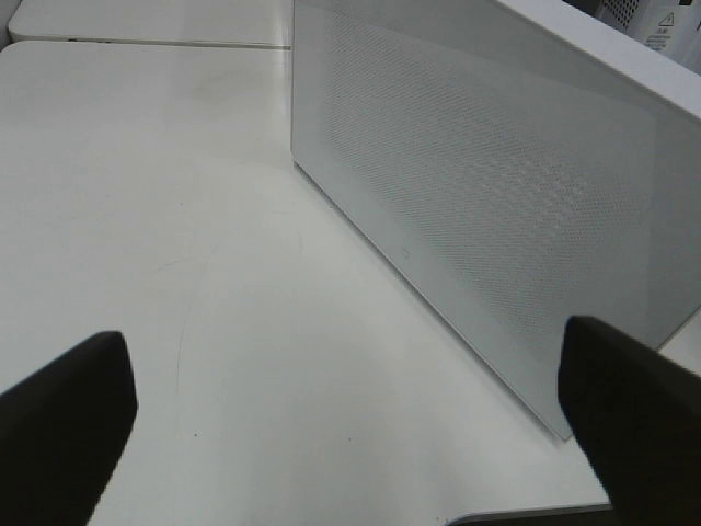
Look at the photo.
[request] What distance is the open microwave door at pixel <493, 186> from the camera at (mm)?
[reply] 328 millimeters
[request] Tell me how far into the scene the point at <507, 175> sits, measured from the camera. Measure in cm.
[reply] 31.5 centimeters
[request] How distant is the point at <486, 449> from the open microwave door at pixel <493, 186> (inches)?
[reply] 7.4 inches
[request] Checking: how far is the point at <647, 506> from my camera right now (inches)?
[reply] 3.7 inches
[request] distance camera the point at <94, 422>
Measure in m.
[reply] 0.104 meters
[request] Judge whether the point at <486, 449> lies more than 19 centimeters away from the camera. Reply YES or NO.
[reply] YES
